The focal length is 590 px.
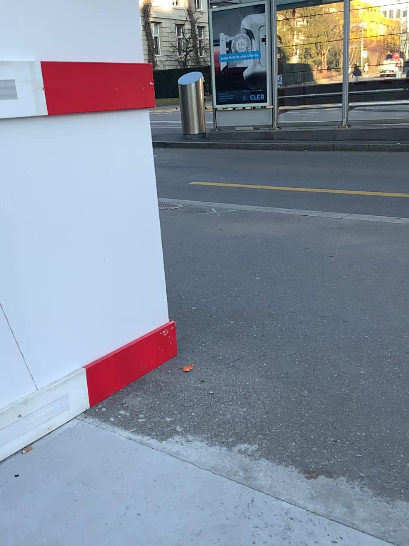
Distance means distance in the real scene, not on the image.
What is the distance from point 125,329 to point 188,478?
0.67 meters

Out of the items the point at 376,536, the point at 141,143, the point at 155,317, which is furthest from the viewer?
the point at 155,317

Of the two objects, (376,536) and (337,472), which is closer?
(376,536)

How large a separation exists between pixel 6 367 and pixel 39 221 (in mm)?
437

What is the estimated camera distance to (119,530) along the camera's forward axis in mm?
1422

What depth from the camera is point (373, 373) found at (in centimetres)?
214

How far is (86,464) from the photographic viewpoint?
1.71 m

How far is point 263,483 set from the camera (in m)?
1.57

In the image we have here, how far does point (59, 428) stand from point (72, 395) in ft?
0.37

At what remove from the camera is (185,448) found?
1.75 m

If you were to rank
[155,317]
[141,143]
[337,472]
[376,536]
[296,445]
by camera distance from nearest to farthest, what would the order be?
[376,536], [337,472], [296,445], [141,143], [155,317]

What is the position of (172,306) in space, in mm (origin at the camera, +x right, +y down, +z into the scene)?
(-163, 171, 2971)

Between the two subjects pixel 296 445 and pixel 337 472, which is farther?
pixel 296 445

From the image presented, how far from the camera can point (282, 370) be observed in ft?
7.25

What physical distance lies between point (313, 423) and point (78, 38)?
1.39 meters

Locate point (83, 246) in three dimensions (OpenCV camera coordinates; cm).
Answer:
(-39, -9, 191)

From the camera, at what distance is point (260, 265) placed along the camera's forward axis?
11.7ft

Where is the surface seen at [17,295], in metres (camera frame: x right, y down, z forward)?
(-0.54, 0.07, 1.71)

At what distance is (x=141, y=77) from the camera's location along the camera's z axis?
1979 mm

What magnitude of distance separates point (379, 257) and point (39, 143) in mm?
2488

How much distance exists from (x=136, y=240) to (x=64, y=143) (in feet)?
1.52

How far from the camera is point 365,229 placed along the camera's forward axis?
435cm
